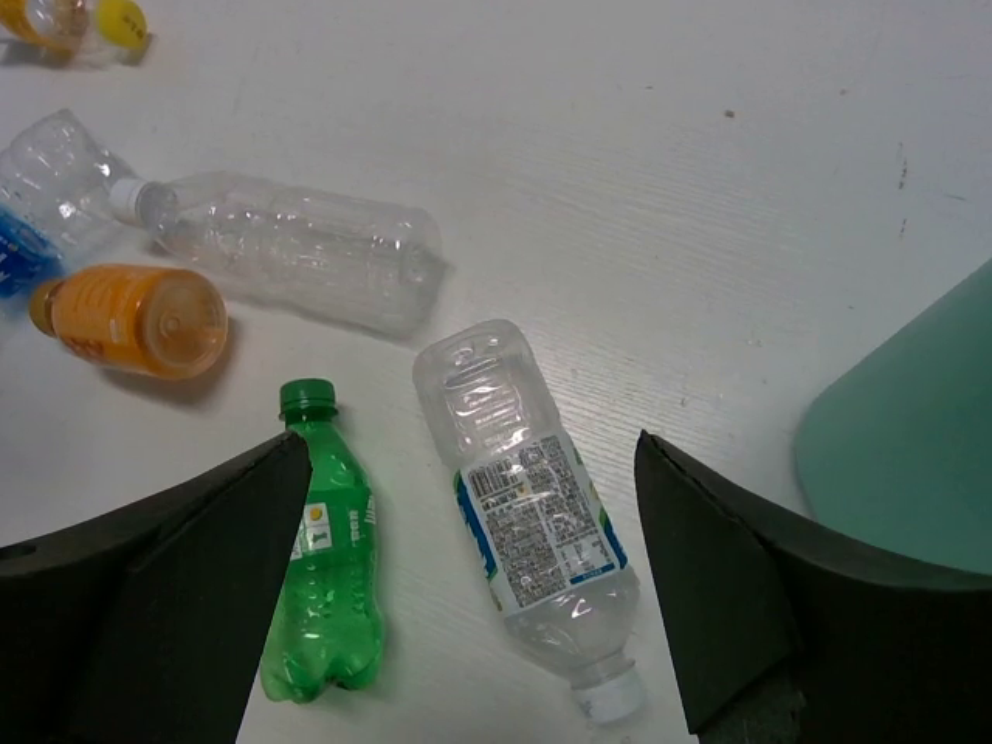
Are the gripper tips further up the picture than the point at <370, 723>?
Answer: Yes.
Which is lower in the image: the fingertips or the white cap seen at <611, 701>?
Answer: The white cap seen at <611, 701>.
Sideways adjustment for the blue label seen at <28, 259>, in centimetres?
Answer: Left: 30.2 centimetres.
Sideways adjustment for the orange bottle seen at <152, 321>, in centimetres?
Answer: Left: 18.0 centimetres.
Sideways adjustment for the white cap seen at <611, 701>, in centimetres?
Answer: Right: 5.8 centimetres.
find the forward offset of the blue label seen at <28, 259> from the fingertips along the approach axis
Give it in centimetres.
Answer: 22.6 centimetres.
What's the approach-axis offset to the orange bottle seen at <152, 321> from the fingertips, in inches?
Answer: 5.8 inches.
